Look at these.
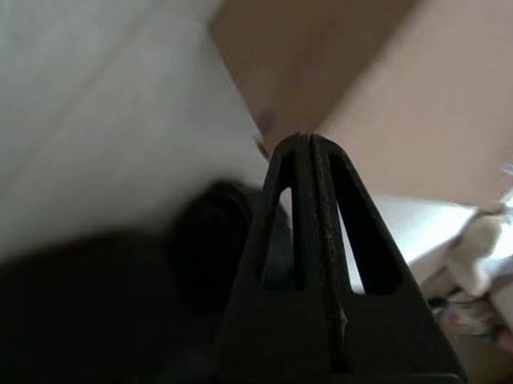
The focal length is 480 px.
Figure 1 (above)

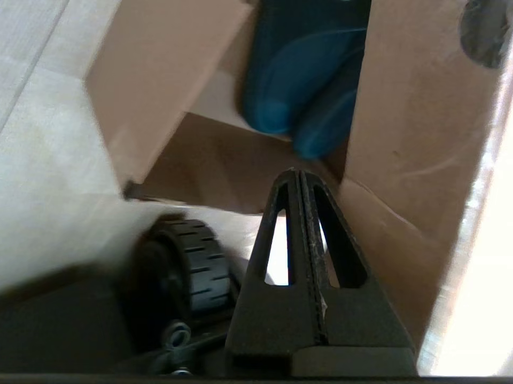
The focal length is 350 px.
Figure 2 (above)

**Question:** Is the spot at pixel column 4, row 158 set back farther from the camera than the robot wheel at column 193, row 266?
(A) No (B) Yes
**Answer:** (A) No

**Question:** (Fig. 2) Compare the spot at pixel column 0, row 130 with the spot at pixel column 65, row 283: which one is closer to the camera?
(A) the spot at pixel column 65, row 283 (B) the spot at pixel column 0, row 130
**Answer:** (B) the spot at pixel column 0, row 130

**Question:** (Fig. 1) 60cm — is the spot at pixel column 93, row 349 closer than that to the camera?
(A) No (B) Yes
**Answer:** (B) Yes

